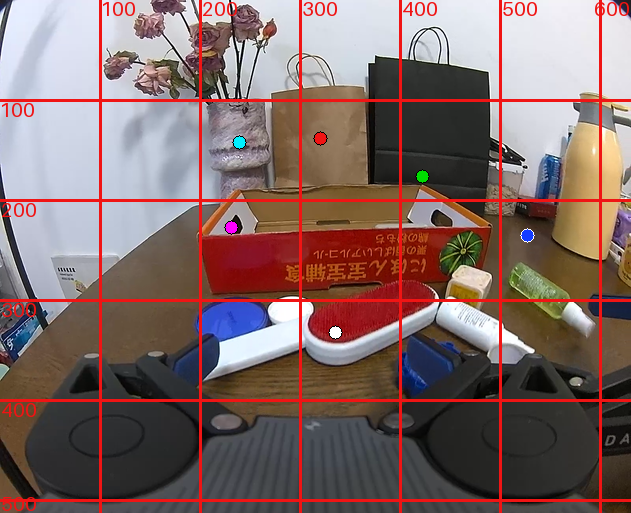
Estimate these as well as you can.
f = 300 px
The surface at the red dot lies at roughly 579 millimeters from the camera.
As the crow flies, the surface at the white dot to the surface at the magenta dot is 239 millimeters.
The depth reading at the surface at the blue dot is 471 millimeters.
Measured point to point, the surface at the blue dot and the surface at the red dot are 474 millimeters apart.
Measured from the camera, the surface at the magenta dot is 389 millimeters away.
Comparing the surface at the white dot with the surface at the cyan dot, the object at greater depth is the surface at the cyan dot.
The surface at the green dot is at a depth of 553 millimeters.
